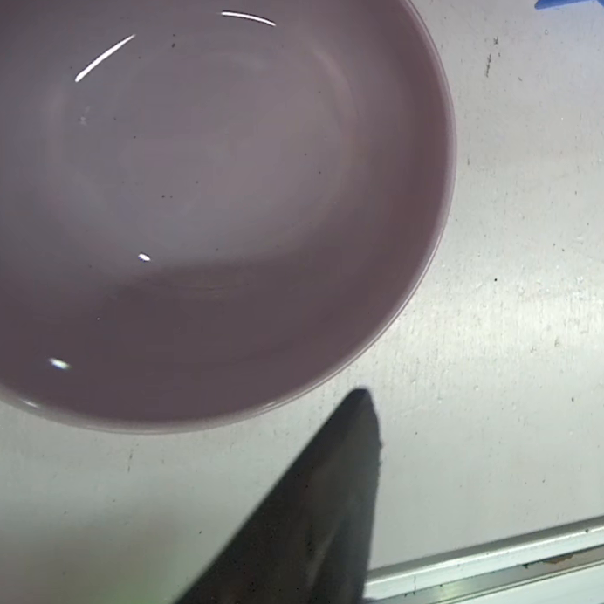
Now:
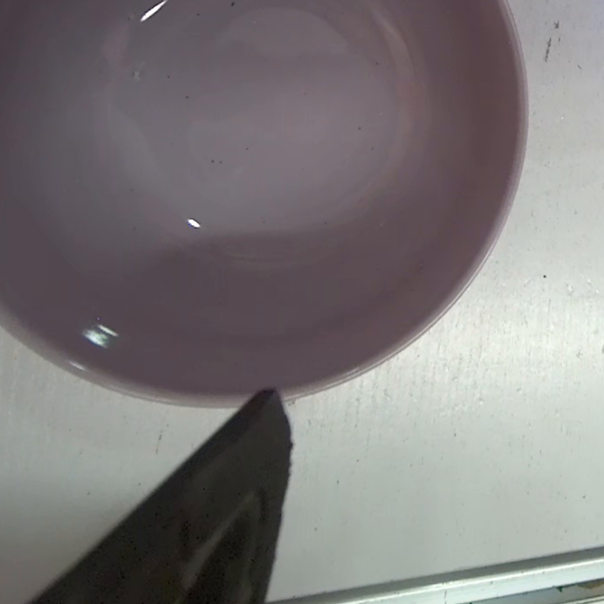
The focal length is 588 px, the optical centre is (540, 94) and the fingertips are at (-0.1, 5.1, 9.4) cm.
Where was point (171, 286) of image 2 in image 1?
[126, 320]
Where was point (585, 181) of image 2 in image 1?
[530, 187]
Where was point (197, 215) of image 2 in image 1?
[148, 249]
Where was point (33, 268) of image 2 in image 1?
out of view
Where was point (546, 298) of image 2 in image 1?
[498, 299]
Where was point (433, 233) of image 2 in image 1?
[376, 251]
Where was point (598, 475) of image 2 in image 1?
[556, 459]
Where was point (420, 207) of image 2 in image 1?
[365, 226]
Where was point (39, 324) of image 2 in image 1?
out of view
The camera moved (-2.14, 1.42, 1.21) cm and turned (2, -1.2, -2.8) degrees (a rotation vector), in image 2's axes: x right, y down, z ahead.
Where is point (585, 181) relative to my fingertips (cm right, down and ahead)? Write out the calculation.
Match in image 1: (530, 187)
Lens distortion: small
With the camera's turn undone = (530, 187) rotated by (-2, 1.2, 2.8) degrees = (537, 208)
Disparity in x = 537 - 585 = -48 px
Pixels from centre = 537 - 540 = -3 px
Depth = (focal length * move right - pixels from centre * move ahead) / disparity = (588 * (-2.14) - (-3) * 1.21) / (-48) = (-1258.32 - (-3.63)) / (-48) = -1254.69 / (-48) = 26.1 cm
Right of the camera ≈ 2.0 cm
Down from the camera ≈ 3.6 cm
From the fingertips = (right, down, depth) - fingertips = (2.0, 3.6, 26.1) - (-0.1, 5.1, 9.4) = (2.1, -1.5, 16.7) cm
If I closed now, would that point be between the fingertips? no
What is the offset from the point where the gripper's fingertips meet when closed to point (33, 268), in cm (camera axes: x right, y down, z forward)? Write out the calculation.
Match in image 1: out of view, so can't triangulate
Depth ≈ 15.7 cm
Right of the camera ≈ -13.6 cm
Down from the camera ≈ 4.4 cm
From the fingertips = (right, down, depth) - fingertips = (-13.6, 4.4, 15.7) - (-0.1, 5.1, 9.4) = (-13.5, -0.7, 6.3) cm
If I closed now, would that point be between the fingertips? no
